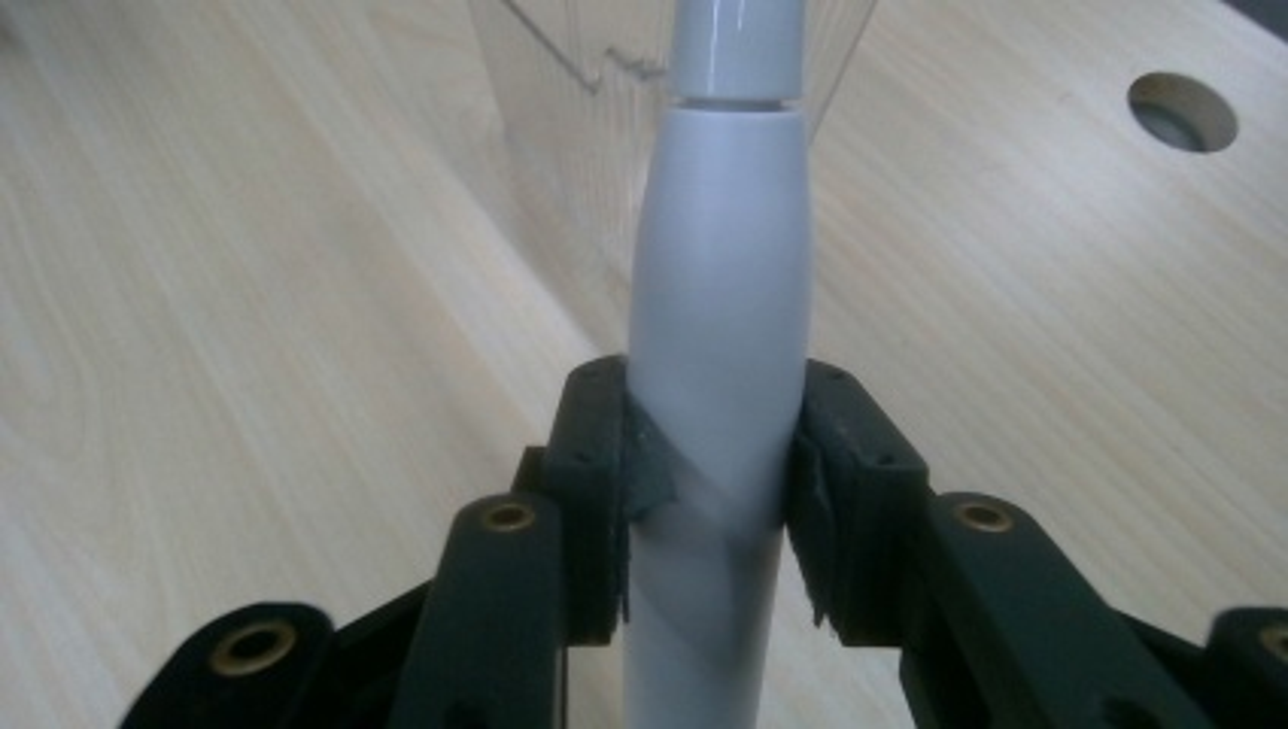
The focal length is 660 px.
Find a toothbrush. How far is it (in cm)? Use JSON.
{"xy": [727, 235], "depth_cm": 7.9}
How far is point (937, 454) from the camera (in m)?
0.23
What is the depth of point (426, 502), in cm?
21.7
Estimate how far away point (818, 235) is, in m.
0.27
